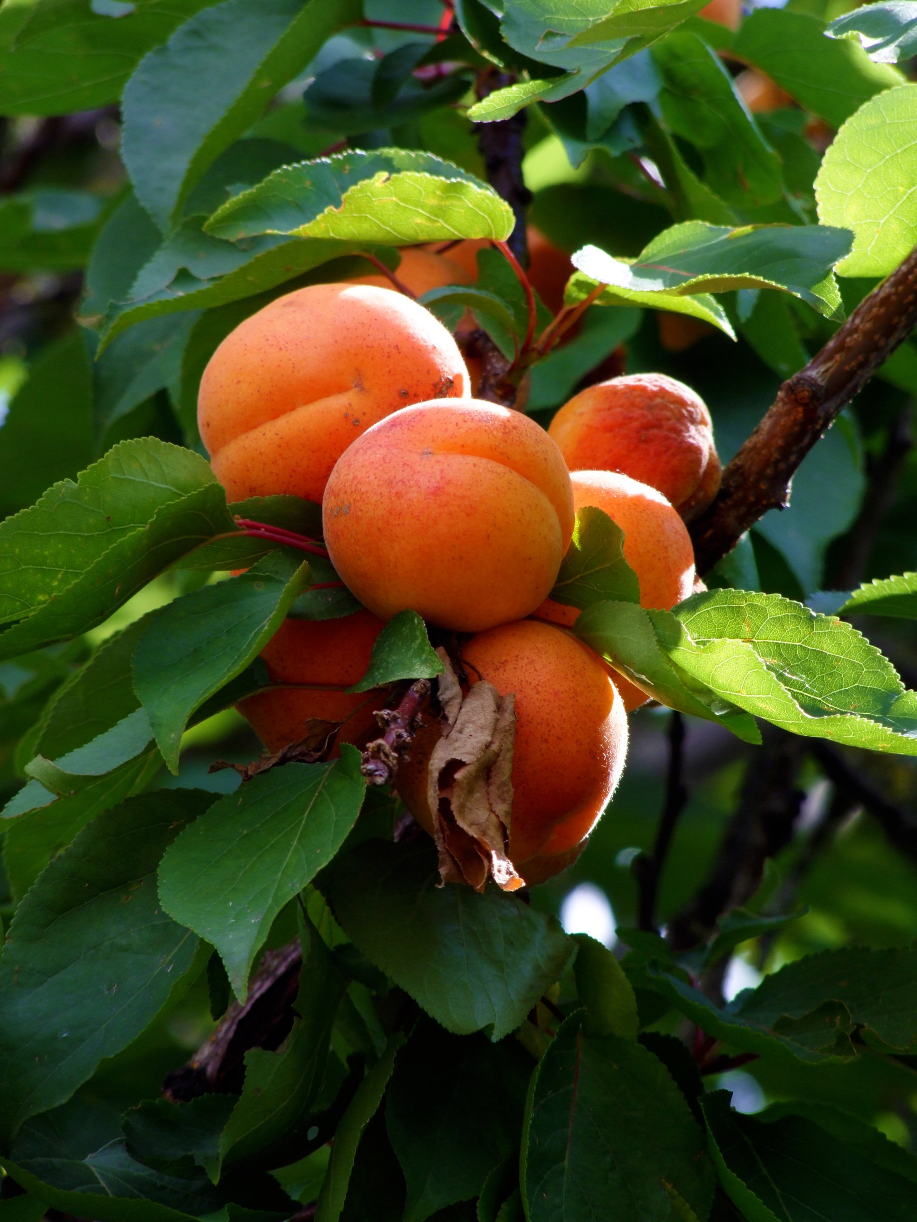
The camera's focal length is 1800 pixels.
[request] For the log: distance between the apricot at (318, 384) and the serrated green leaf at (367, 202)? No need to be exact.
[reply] Roughly 4 centimeters.
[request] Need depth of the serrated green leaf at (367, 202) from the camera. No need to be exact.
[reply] Roughly 33 centimeters.
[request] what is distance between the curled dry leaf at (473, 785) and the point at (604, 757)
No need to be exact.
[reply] Roughly 3 centimeters.
